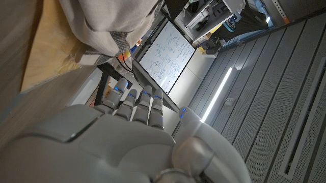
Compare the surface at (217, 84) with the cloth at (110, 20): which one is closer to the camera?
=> The cloth at (110, 20)
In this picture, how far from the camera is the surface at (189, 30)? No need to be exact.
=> 7 ft
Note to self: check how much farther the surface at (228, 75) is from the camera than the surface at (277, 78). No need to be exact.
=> 2 ft
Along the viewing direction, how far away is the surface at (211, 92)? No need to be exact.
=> 7 ft
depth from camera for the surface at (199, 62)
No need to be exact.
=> 8 ft
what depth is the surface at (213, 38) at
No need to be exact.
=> 7 ft
